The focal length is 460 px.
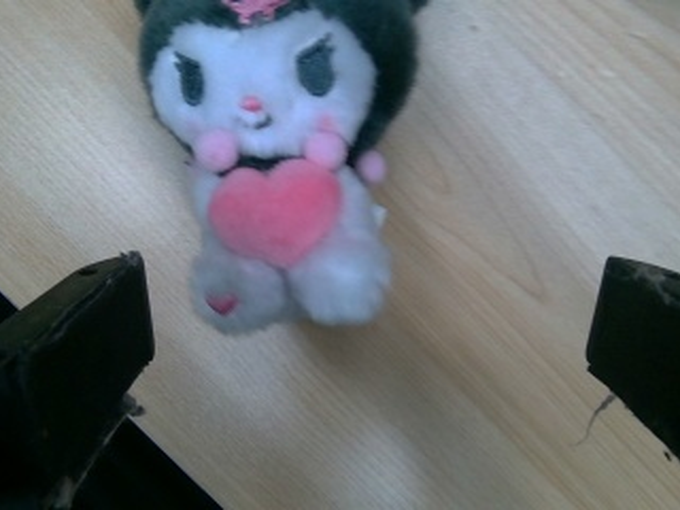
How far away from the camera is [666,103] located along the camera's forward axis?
0.15 m

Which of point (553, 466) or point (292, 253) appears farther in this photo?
point (553, 466)

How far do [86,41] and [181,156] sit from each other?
0.05 meters

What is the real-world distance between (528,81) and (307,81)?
8.2cm

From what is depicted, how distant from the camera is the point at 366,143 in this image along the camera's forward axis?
0.398 ft

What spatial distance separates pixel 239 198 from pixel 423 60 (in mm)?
83

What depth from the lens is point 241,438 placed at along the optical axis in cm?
16.3

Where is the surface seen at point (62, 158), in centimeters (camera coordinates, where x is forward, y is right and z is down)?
(15.5, -9.5, -3.3)

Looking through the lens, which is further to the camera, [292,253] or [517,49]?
[517,49]

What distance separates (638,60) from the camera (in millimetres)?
150

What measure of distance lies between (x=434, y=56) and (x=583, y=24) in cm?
4.8

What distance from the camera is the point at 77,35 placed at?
15.1 centimetres

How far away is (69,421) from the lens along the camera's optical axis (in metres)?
0.07

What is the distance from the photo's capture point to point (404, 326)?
0.16 meters

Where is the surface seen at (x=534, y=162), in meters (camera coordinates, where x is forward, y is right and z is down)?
(0.154, 0.064, -0.031)

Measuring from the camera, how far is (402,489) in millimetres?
165

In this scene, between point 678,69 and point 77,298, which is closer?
point 77,298

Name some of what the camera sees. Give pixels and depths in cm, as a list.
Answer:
- doll [275,160]: 11.3 cm
